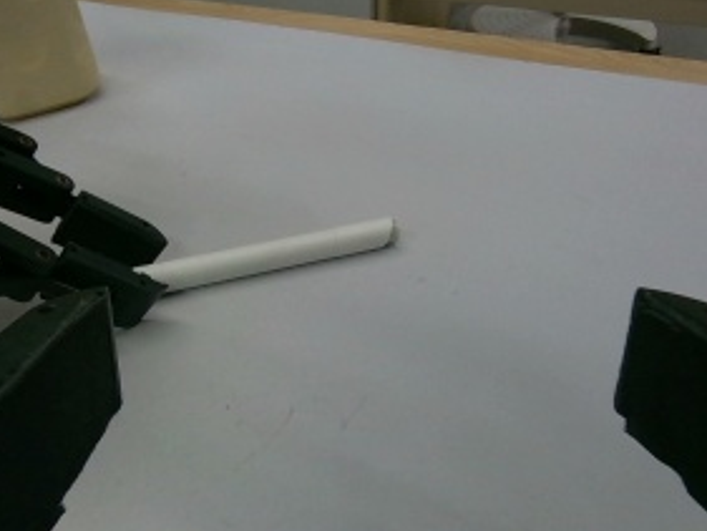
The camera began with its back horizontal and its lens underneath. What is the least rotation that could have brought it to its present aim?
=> 48 deg.
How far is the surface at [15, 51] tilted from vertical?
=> 2 deg.
